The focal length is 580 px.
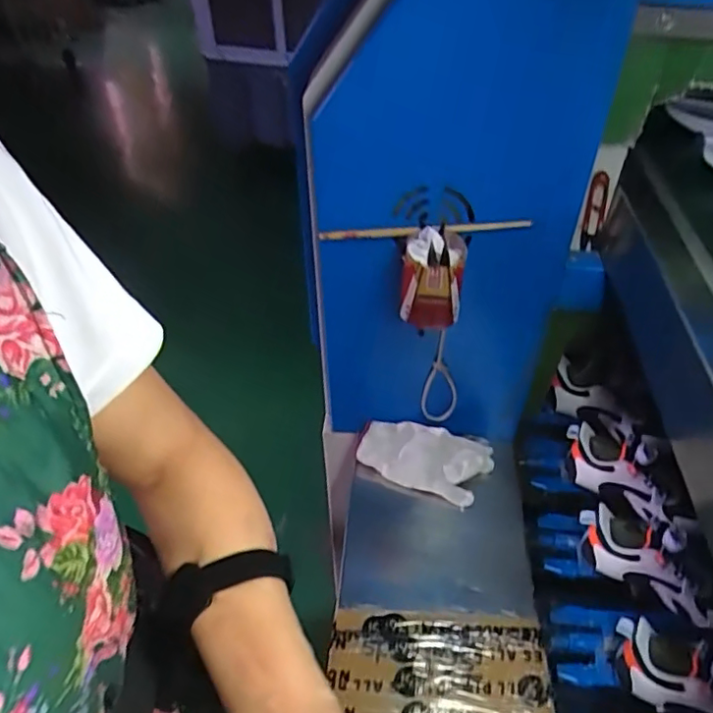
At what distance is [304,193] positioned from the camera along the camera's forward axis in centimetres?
69.4

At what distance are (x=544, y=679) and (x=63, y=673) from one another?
1.766 feet

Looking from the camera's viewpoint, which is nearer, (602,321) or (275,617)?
(275,617)

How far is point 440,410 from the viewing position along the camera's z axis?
32.07 inches

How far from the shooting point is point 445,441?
793mm

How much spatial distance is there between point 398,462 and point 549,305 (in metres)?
0.29

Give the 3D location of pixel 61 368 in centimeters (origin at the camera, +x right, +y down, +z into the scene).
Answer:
(-12.0, 0.7, 25.1)

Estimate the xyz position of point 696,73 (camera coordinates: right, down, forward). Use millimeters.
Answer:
(319, -261, 544)

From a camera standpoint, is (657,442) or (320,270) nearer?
(320,270)

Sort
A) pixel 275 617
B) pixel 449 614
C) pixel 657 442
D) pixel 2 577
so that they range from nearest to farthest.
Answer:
pixel 2 577 → pixel 275 617 → pixel 449 614 → pixel 657 442

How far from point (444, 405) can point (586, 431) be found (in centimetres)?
20.3

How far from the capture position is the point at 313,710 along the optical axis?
0.972 feet

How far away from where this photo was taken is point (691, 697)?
53.5cm

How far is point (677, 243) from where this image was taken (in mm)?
602

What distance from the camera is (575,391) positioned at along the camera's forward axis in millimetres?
868

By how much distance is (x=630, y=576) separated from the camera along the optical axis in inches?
26.35

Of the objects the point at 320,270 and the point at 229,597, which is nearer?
the point at 229,597

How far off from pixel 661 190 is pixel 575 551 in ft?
1.48

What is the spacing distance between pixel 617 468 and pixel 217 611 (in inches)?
23.67

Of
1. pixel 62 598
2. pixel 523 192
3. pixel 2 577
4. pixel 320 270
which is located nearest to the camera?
pixel 2 577

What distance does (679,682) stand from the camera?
1.775 ft

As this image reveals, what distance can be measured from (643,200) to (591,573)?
1.502ft

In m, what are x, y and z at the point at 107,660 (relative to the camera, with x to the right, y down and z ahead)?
(-0.118, 0.146, 0.275)
